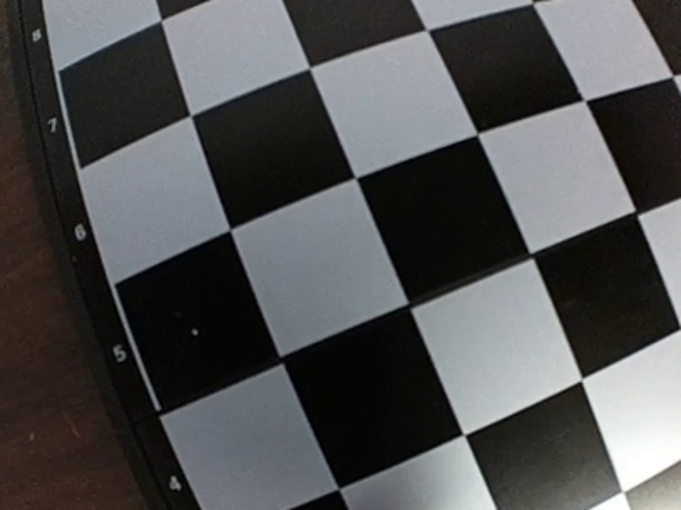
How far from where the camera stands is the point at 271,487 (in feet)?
0.397

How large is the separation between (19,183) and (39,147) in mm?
22

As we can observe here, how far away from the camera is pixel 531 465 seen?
11.9 cm

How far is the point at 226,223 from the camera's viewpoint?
0.131m

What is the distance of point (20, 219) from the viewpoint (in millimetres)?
150

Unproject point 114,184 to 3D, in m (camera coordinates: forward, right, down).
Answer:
(0.134, -0.057, -0.018)

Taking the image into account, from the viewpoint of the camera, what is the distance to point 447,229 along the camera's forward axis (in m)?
0.129

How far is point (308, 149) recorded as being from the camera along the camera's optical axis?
0.133 m

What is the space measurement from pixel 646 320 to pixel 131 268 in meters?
0.127

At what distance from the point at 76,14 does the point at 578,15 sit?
5.53 inches

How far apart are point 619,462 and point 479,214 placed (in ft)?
0.231

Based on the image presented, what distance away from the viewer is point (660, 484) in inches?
4.61

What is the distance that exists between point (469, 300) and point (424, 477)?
4.2cm

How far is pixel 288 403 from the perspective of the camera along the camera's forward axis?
12.4 centimetres

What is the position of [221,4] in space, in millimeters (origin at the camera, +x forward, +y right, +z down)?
(141, -33, -68)

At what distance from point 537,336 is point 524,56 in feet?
0.239

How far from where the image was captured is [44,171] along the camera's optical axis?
0.446 ft

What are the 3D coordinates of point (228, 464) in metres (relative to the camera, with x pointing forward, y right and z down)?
(0.122, -0.027, 0.047)
